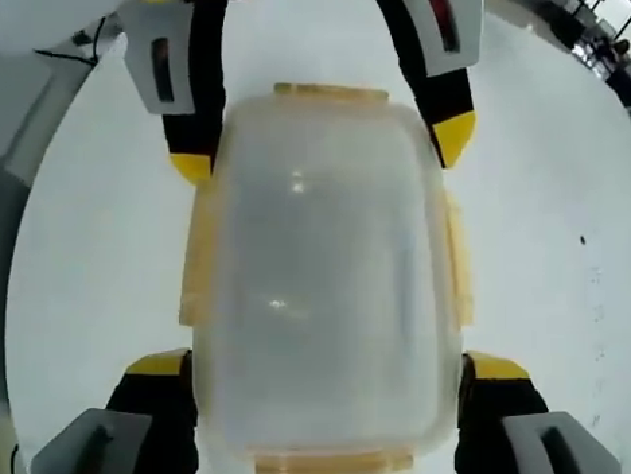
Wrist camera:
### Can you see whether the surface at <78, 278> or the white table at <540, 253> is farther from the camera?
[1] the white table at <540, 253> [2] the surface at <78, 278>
1

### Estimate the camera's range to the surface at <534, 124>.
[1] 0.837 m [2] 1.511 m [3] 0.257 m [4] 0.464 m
3

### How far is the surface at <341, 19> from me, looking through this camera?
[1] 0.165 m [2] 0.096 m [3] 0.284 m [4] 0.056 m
3

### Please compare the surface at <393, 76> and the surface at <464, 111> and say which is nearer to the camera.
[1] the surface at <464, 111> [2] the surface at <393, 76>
1

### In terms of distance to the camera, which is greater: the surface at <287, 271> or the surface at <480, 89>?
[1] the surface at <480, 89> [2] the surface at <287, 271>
1

